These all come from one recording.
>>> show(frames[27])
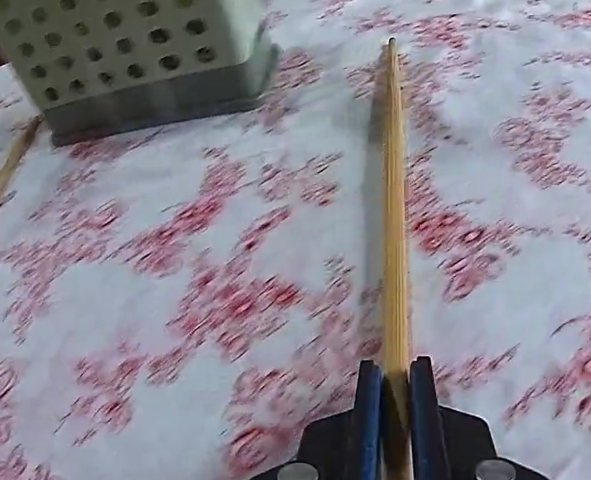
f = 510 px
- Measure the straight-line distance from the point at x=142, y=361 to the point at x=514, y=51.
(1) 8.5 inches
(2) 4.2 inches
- 1
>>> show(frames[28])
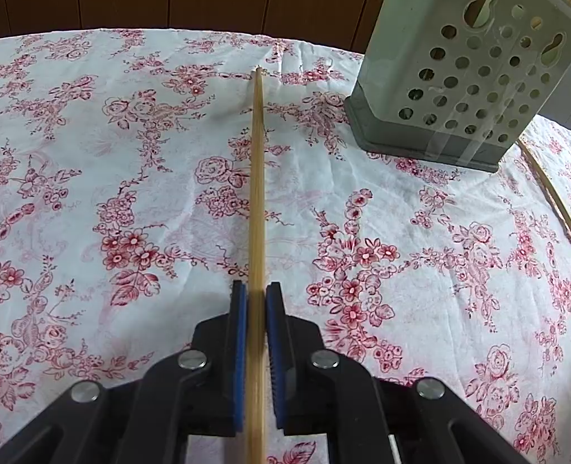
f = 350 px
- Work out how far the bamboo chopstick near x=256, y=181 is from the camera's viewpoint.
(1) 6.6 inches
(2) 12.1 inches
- 1
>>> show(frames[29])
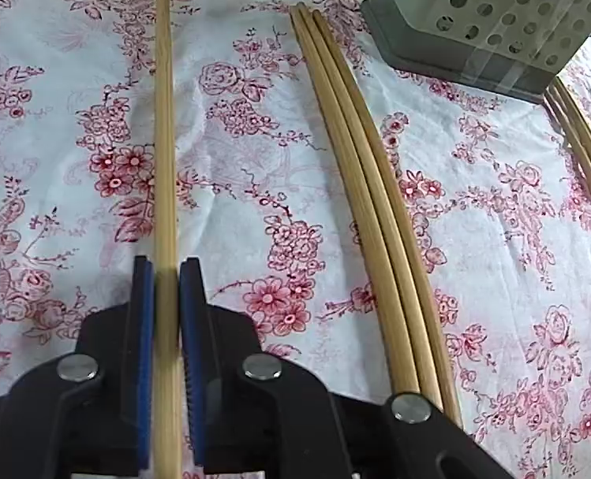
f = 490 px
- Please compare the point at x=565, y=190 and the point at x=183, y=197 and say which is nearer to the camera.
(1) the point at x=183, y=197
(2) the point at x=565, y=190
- 1
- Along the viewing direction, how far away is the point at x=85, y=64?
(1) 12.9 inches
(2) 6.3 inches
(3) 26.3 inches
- 2
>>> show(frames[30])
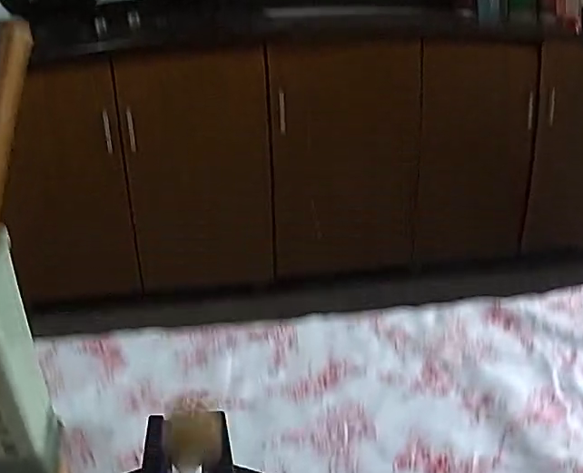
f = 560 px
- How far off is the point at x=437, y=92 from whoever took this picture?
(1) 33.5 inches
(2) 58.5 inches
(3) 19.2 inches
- 2
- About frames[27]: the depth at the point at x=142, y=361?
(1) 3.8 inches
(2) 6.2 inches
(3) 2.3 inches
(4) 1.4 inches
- 2
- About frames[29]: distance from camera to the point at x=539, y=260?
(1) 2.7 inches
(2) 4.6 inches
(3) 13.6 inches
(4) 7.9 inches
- 4
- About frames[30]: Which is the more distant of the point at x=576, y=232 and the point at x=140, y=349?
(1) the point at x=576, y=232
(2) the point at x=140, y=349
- 1
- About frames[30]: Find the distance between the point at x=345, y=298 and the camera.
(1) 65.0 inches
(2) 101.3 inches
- 1
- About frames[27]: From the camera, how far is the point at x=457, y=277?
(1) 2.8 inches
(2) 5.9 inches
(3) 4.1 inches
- 2
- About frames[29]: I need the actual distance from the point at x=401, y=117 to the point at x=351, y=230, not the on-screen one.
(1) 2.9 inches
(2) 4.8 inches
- 1
